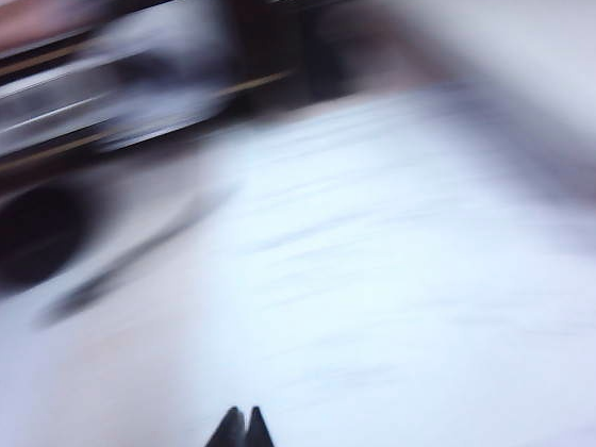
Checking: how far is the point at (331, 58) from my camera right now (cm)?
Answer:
39.6 cm
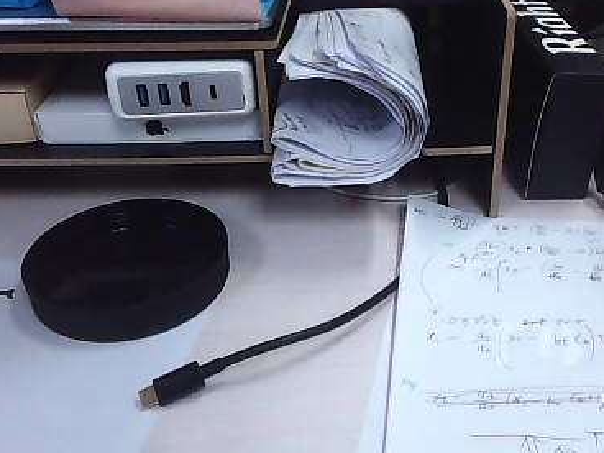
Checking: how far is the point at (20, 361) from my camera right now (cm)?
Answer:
34.4 cm
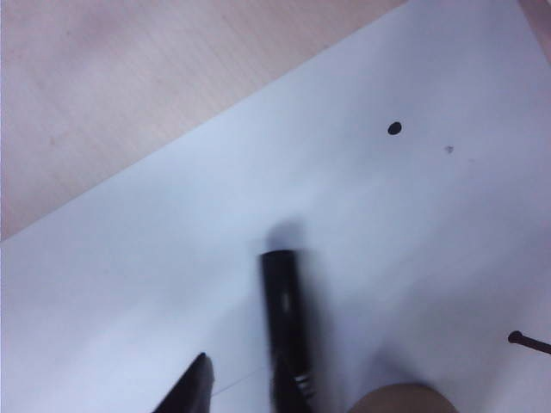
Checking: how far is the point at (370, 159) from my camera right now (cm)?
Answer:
15.4 cm
